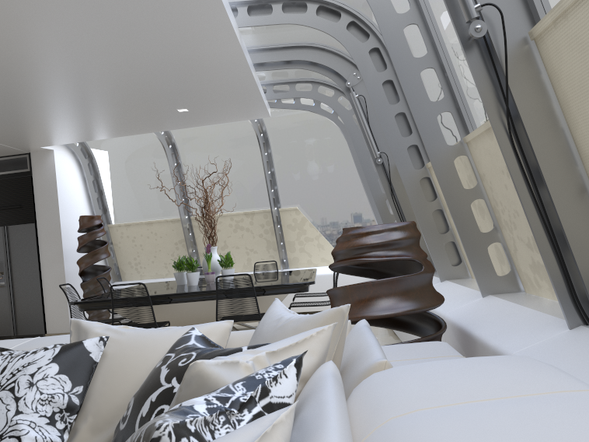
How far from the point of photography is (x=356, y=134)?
8.99 m

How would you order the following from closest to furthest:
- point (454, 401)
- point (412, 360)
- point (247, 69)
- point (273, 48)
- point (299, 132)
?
point (454, 401) < point (412, 360) < point (247, 69) < point (273, 48) < point (299, 132)

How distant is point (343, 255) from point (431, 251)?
244cm

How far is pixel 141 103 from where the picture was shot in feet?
26.6

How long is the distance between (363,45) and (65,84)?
3.02m

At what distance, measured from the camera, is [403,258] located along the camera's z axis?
348cm

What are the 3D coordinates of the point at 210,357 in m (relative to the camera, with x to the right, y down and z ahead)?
(-0.24, 0.40, 2.00)

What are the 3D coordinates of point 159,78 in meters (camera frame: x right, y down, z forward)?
(-1.33, -1.41, 6.98)

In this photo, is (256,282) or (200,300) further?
(256,282)

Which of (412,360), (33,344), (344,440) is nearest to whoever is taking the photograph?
(344,440)

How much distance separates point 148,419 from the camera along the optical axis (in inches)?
76.5

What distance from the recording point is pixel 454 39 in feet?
13.0

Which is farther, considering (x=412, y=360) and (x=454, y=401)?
(x=412, y=360)

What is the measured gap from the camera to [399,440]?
3.71 ft

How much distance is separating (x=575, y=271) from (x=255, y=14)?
4.11 meters

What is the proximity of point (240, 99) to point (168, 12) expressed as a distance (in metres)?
3.16

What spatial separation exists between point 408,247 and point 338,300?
1.50ft

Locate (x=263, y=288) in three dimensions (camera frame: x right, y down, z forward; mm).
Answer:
(-305, 673, 6894)

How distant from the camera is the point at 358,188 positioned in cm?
1079

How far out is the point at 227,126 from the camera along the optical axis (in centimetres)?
1088

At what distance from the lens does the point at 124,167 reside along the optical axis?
11.7m

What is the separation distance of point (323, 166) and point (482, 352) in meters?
7.69
